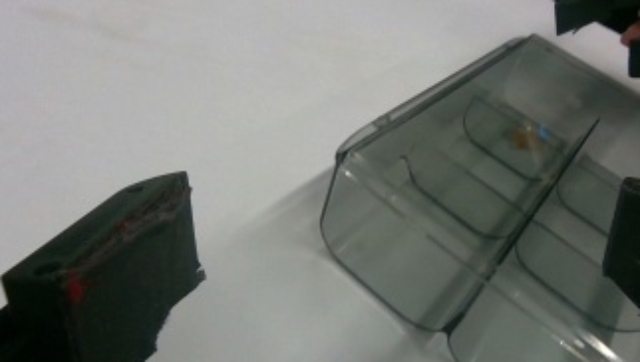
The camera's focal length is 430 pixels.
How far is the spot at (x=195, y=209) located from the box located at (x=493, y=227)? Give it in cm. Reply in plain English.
Measured point to point, the spot at (x=195, y=209) and the box located at (x=493, y=227) are 13.2 centimetres apart.
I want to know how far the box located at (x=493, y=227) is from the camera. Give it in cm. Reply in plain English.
The box located at (x=493, y=227) lies at roughly 19.6 centimetres from the camera.
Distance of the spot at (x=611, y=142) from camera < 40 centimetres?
Yes
